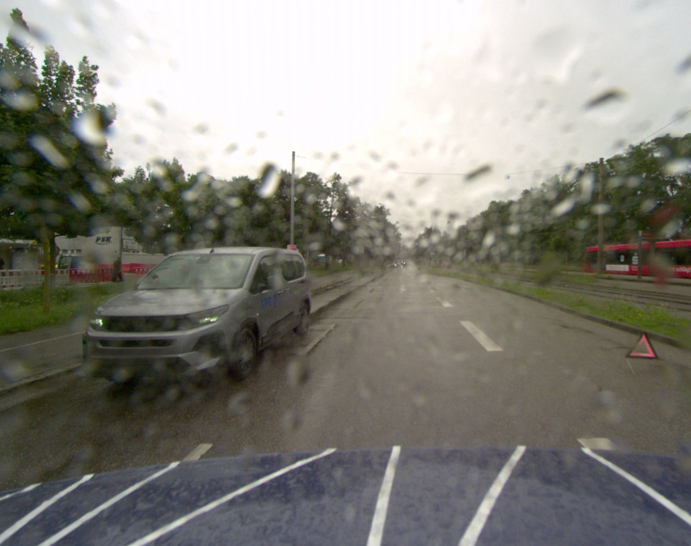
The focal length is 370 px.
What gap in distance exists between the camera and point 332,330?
8.99 m

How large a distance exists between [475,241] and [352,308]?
5051 cm

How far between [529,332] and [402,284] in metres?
16.1

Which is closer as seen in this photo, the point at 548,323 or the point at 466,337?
the point at 466,337

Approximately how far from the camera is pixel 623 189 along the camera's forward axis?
152 feet

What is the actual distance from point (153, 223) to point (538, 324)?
26.0 metres

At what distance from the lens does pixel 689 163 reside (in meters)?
39.6

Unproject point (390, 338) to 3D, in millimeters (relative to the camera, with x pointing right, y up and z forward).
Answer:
(989, -1378, 7703)

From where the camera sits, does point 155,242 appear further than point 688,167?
No

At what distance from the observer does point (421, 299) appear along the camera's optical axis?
49.5 feet

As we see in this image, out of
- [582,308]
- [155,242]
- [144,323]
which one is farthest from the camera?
[155,242]

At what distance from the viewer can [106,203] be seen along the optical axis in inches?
433

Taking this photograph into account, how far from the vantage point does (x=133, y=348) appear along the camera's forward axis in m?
4.53

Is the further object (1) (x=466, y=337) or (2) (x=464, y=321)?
(2) (x=464, y=321)

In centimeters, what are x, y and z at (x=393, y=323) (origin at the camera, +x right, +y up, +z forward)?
(129, -131, 946)

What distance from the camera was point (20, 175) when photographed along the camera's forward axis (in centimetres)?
924

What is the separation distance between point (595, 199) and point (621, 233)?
11.7 m

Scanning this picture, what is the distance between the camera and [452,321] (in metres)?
9.41

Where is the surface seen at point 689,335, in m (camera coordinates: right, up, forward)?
(6.57, -1.21, 6.21)

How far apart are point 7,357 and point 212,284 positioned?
11.3 feet

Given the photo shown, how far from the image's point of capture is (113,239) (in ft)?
161

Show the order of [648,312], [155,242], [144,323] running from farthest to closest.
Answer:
1. [155,242]
2. [648,312]
3. [144,323]

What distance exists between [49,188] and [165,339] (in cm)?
740
